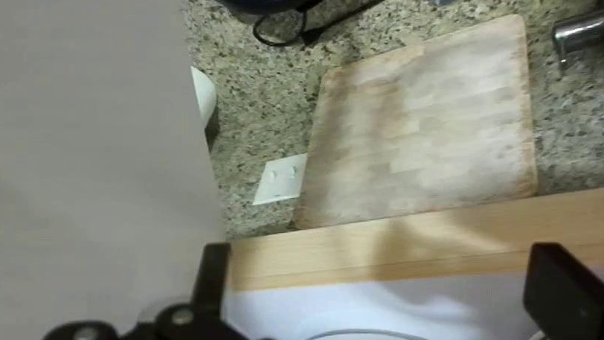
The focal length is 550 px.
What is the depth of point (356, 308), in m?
0.471
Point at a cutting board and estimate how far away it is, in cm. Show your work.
Pixel: (421, 138)
Edges: (311, 137), (529, 104)
Size in pixels = √((529 - 311)² + (137 - 104)²) = 220 px
Real size ≈ 37.1 cm
Depth = focal length × real size / size in pixels = 550 × 37.1 / 220 = 92.8 cm
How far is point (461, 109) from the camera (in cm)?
86.5
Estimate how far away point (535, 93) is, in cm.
87.9
